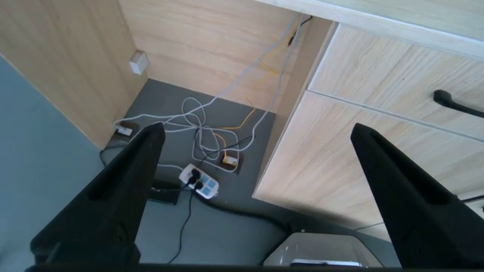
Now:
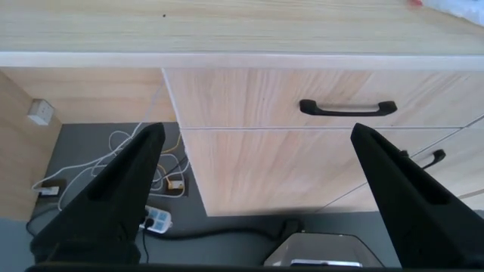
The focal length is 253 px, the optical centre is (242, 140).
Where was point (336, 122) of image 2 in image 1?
[455, 124]
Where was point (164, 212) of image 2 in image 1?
[214, 181]
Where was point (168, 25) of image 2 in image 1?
out of view
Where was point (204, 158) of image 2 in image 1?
[302, 128]
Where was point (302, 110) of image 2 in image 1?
[434, 100]
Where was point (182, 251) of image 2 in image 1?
[220, 221]
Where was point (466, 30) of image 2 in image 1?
out of view
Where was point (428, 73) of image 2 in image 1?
out of view
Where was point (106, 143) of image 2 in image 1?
[179, 105]
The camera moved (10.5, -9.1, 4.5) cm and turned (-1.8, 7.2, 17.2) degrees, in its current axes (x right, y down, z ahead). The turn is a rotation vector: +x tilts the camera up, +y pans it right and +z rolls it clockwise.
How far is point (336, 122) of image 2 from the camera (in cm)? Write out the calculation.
Match in image 1: (455, 124)
Lens distortion: small
With the camera's turn undone = (455, 124) rotated by (1.8, -7.2, -17.2) degrees = (393, 65)
Parallax in x = 393 - 336 = 57 px
Pixels from centre = 393 - 242 = 151 px
Depth = (focal length * move right - pixels from centre * move ahead) / parallax = (253 * 10.5 - 151 * 4.5) / 57 = (2656.5 - 679.5) / 57 = 1977 / 57 = 34.7 cm
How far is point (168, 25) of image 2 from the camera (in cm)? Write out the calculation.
Match in image 1: out of view, so can't triangulate
Estimated depth: about 23.9 cm
